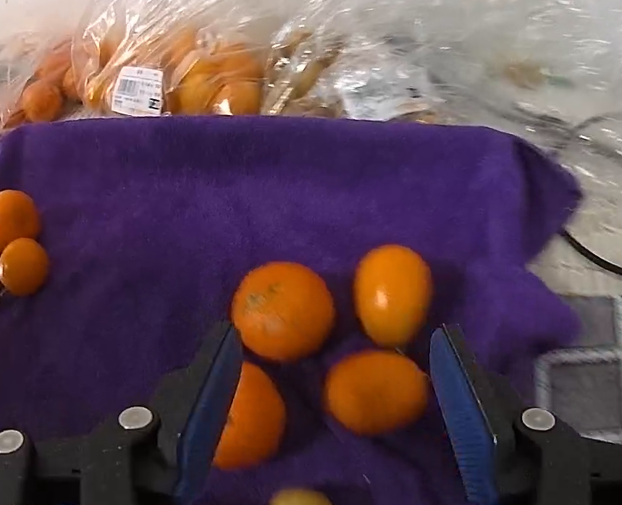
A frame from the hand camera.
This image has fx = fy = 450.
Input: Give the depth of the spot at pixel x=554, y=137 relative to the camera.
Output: About 23.6 cm
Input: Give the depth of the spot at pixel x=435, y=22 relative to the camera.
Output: About 24.0 cm
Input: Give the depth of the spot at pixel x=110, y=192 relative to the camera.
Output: About 26.2 cm
